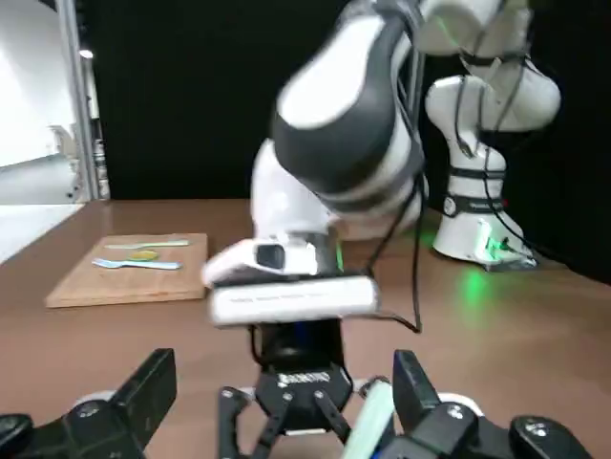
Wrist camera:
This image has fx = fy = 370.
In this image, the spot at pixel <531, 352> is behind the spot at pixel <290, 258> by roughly 0.195 m.
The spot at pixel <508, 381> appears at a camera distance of 0.448 m.
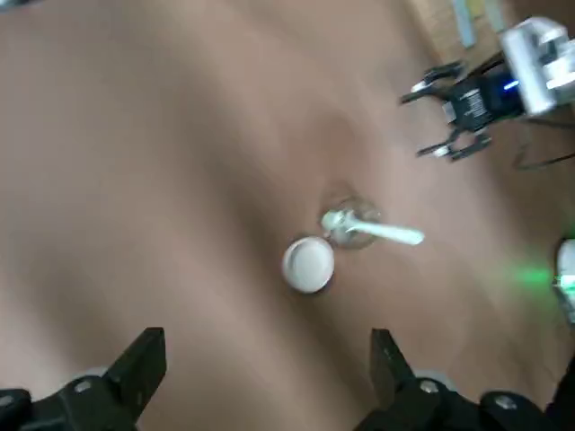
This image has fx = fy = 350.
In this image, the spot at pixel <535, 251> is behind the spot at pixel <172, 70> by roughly 0.365 m.
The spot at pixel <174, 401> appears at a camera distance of 0.467 m.
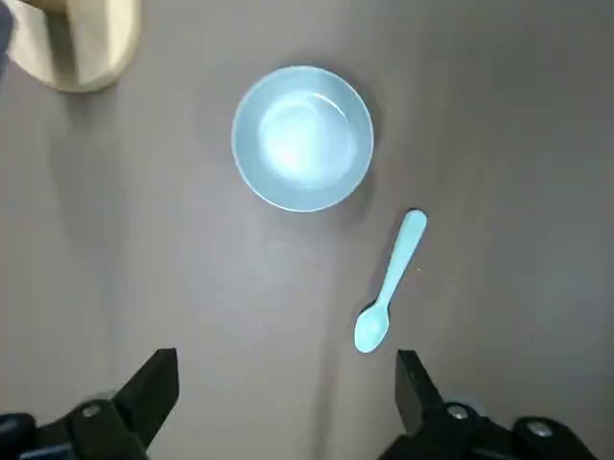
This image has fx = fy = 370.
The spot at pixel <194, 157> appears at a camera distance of 0.373 m.
